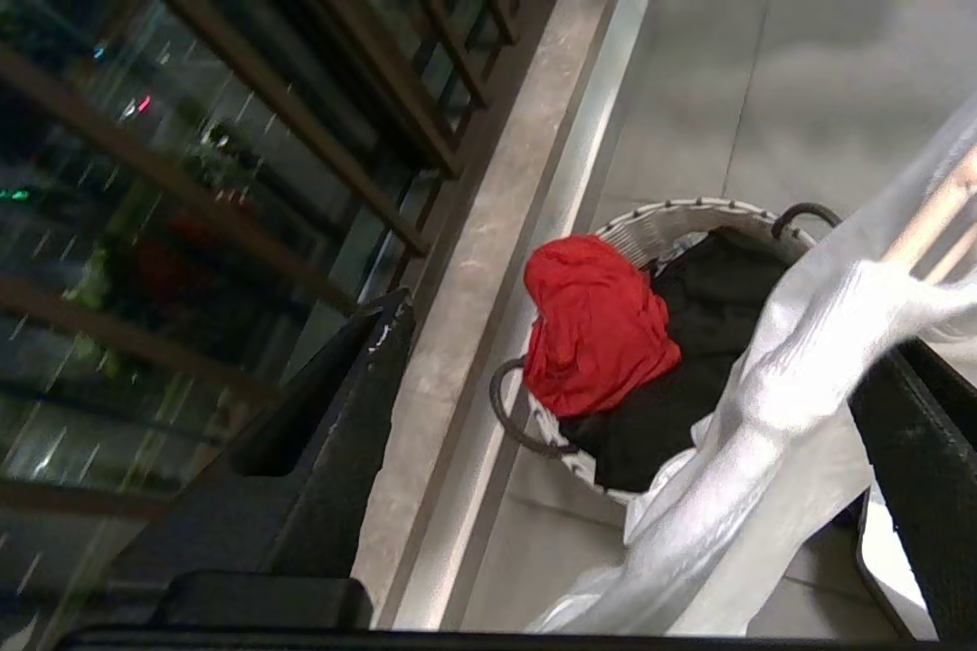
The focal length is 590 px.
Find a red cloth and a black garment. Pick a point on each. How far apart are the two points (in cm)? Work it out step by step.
Red cloth: at (602, 349), depth ≈ 66.6 cm
Black garment: at (714, 283), depth ≈ 69.4 cm
Offset in the image plane ≈ 15.4 cm
Depth offset = 69.4 - 66.6 = 2.8 cm
Distance = √(offset in the image plane² + depth offset²) = √(15.4² + 2.8²) = 15.7 cm
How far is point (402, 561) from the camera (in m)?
0.738
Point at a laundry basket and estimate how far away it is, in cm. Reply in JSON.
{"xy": [658, 231], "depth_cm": 77.9}
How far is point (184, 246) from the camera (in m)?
0.569
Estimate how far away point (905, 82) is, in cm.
110.3
